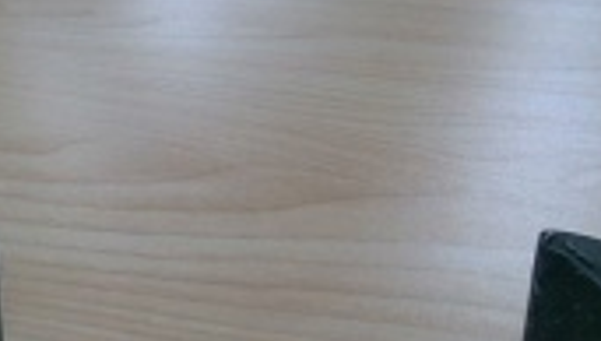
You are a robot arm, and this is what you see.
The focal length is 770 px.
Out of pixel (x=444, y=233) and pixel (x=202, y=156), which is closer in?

Pixel (x=444, y=233).

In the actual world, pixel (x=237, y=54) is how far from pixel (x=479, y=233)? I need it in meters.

0.130 m.

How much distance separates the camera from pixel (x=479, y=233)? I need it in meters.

0.204 m.

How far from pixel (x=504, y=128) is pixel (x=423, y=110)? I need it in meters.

0.026 m.

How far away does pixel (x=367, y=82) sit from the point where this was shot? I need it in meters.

0.276 m.

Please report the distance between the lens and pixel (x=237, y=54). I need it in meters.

0.295 m.

